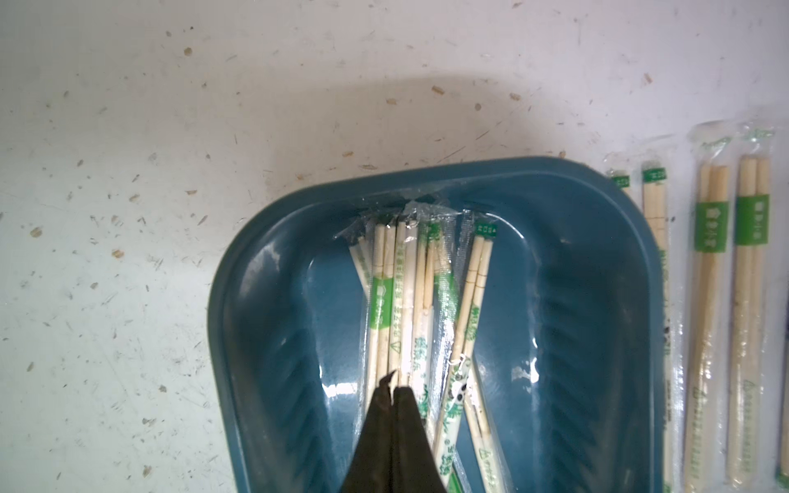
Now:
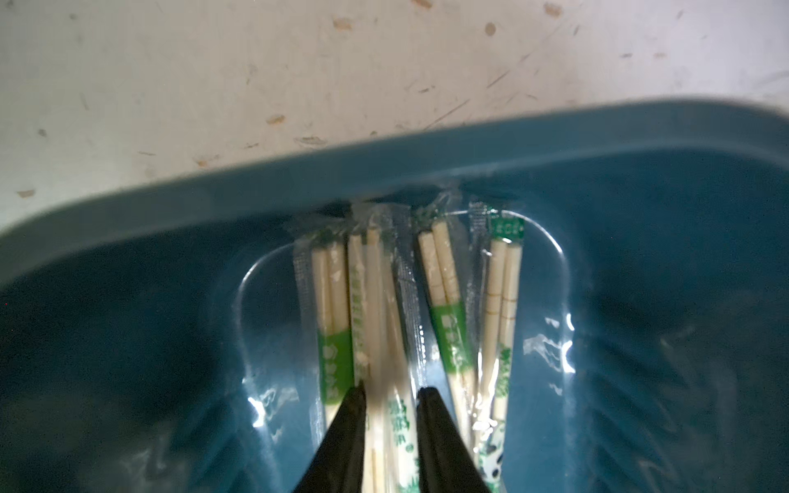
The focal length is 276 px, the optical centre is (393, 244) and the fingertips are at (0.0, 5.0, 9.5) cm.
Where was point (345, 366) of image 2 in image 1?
[388, 302]
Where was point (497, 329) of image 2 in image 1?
[472, 293]
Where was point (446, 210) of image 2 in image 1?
[450, 212]
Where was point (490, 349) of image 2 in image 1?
[466, 306]
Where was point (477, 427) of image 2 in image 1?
[452, 363]
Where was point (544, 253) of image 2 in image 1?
[514, 243]
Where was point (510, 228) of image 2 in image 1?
[486, 229]
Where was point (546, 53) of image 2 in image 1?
[511, 121]
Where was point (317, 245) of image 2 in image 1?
[380, 226]
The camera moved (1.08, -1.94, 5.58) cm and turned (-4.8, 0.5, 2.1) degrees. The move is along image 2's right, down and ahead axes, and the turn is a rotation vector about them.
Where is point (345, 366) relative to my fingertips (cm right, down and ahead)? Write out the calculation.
In image 1: (388, 302)
Lens distortion: small
With the camera's turn undone = (388, 302) rotated by (4.8, -0.5, -2.1) degrees = (387, 278)
Disparity in y = 278 - 366 = -88 px
Pixels from centre = 278 - 244 = 34 px
Depth = (focal length * move down - pixels from centre * move ahead) / disparity = (276 * (-1.94) - 34 * 5.58) / (-88) = (-535.44 - 189.72) / (-88) = -725.16 / (-88) = 8.2 cm
Right of the camera: about -1.4 cm
Down from the camera: about 3.4 cm
Offset = (right, down, depth) - fingertips = (-1.4, 3.4, 8.2) - (0.0, 5.0, 9.5) = (-1.4, -1.6, -1.3) cm
Between the fingers? no
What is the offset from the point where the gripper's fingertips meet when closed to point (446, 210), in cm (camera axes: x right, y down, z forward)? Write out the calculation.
In image 1: (450, 212)
Lens distortion: small, but non-square pixels can throw off triangulation
Estimated depth: about 9.0 cm
Right of the camera = (x - centre x) * depth / focal length = (446 - 393) * 9.0 / 276 = 1.7 cm
Down from the camera = (y - centre y) * depth / focal length = (210 - 244) * 9.0 / 276 = -1.1 cm
Offset = (right, down, depth) - fingertips = (1.7, -1.1, 9.0) - (0.0, 5.0, 9.5) = (1.7, -6.1, -0.5) cm
Between the fingers? no
